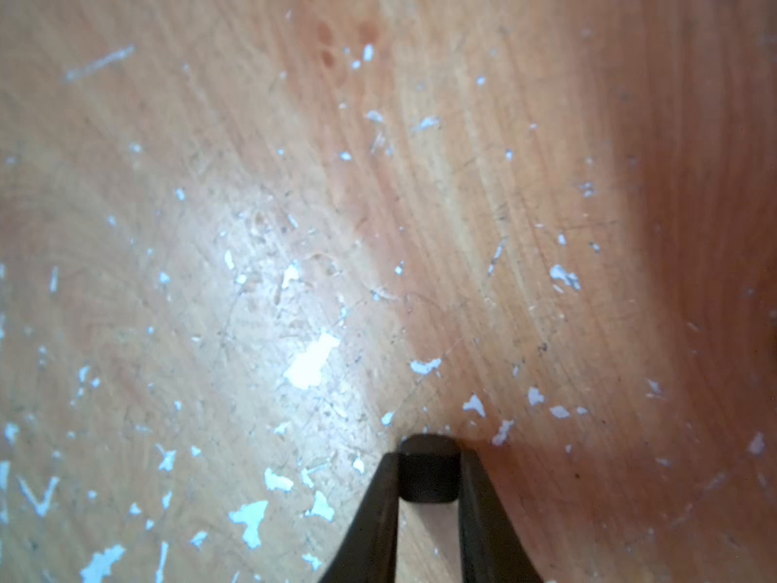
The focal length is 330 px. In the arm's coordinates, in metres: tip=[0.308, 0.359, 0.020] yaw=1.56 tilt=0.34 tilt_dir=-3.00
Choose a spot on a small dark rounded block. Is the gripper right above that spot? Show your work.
Small dark rounded block: pixel (429, 476)
Spot straight below the gripper: (432, 471)
Gap right in the image ≈ -0.001 m
Gap up in the image ≈ 0.000 m
Image right, in the arm's axes = (cos(yaw), sin(yaw)) = (cos(1.56), sin(1.56)) = (0.011, 1.000)
Image up, in the arm's axes = (-sin(yaw), cos(yaw)) = (-1.000, 0.011)
Move = gap right · image right + gap up · image up = -0.001 · (0.011, 1.000) + 0.000 · (-1.000, 0.011) = (0.000, -0.001) m
Goal = tip + move = (0.308, 0.359) + (0.000, -0.001) = (0.308, 0.358) m
Length of the move = √(0.000² + (-0.001)²) = 0.001 m
Lined up (within 0.02 m)? 0.001 < 0.02, so yes
